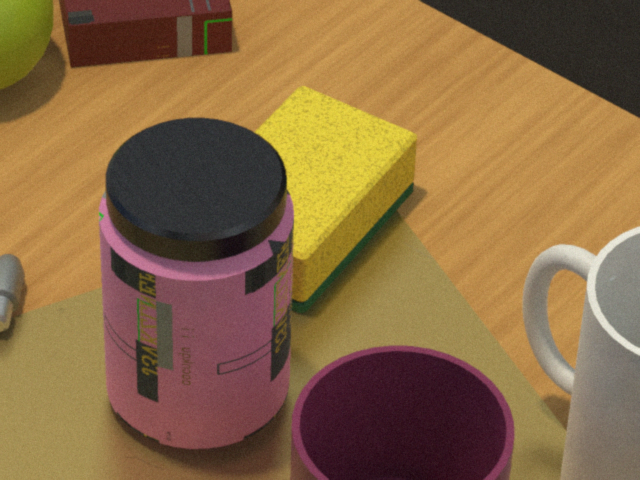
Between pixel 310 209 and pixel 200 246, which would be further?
pixel 310 209

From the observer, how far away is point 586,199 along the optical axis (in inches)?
46.67

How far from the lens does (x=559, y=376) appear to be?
3.496 ft

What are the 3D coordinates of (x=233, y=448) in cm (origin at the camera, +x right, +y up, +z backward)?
(-3.5, -8.5, -107.2)

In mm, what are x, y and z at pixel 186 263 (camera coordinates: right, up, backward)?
(-51, -9, -997)

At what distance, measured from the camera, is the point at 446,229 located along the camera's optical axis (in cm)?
116.9

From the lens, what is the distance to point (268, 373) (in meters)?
1.052

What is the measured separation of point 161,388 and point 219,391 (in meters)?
0.023

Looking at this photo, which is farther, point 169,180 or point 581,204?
point 581,204

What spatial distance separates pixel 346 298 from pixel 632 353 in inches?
7.91

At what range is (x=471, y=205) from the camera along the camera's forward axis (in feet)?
3.873

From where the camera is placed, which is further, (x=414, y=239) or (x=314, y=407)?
(x=414, y=239)

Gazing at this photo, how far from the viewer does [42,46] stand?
1.206 metres

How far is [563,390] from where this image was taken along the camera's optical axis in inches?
42.02

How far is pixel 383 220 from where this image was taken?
3.824 ft

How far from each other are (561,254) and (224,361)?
0.453ft

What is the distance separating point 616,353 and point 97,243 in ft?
0.922
